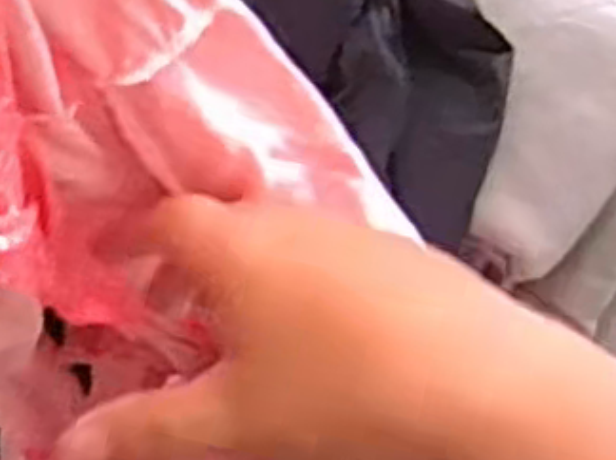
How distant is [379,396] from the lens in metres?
0.322

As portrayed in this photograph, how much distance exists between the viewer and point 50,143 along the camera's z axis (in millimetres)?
348

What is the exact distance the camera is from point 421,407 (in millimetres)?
318

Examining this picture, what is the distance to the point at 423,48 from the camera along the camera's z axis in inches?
23.61

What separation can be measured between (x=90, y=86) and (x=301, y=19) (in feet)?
1.001

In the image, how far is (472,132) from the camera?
600 mm

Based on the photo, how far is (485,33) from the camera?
0.594m

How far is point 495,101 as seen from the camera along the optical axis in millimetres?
602

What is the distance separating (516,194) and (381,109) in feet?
0.254

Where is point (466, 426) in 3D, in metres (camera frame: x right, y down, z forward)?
(0.039, 0.049, 0.313)

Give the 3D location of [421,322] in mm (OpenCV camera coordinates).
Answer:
(29, 24, 326)

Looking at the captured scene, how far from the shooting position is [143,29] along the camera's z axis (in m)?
0.338

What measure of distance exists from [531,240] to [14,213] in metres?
0.305

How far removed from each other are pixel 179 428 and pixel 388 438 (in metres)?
0.066

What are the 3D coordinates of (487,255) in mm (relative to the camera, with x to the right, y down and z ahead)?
(88, 12, 616)

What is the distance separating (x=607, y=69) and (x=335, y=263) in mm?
300

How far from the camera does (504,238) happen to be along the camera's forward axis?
583 mm

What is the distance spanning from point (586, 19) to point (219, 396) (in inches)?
13.56
